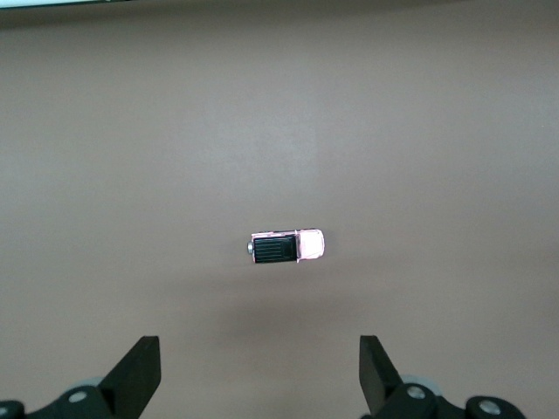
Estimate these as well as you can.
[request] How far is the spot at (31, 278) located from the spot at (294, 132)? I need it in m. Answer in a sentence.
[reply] A string stretched from the spot at (31, 278) to the spot at (294, 132) would measure 0.544 m.
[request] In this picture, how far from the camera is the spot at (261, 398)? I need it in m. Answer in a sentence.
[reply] The camera sees the spot at (261, 398) at a depth of 0.628 m.
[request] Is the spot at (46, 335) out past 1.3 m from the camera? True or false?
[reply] False
